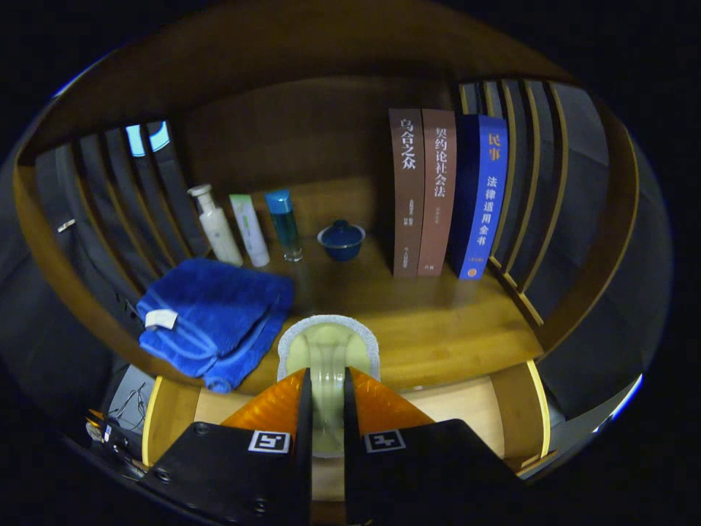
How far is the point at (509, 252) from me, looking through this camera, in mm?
The camera sees the point at (509, 252) at a depth of 290 millimetres.
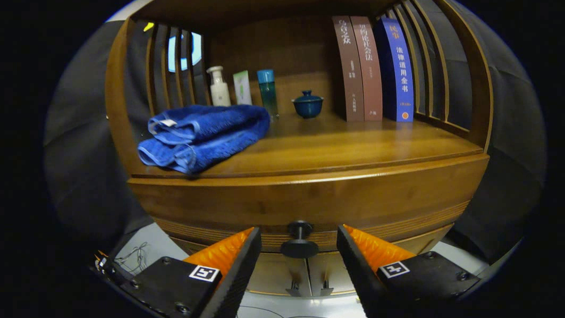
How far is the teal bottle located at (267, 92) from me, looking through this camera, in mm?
The camera sees the teal bottle located at (267, 92) at a depth of 381 millimetres.
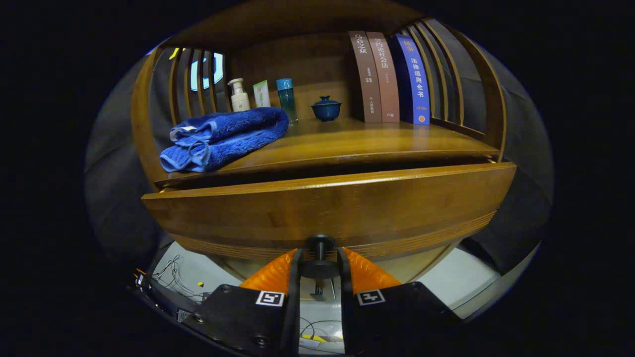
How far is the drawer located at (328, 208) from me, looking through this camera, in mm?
The camera sees the drawer located at (328, 208) at a depth of 114 millimetres.
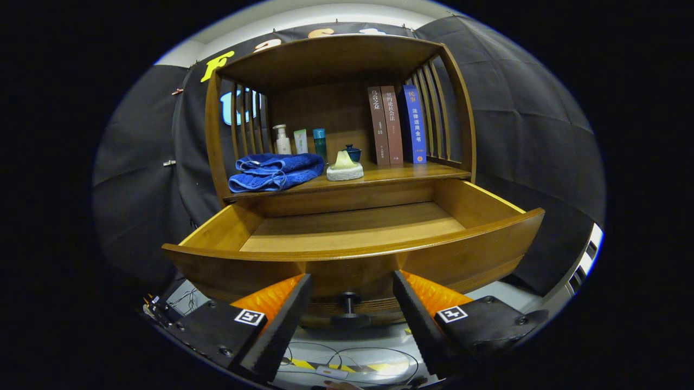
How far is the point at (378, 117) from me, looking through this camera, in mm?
The camera sees the point at (378, 117) at a depth of 422 millimetres.
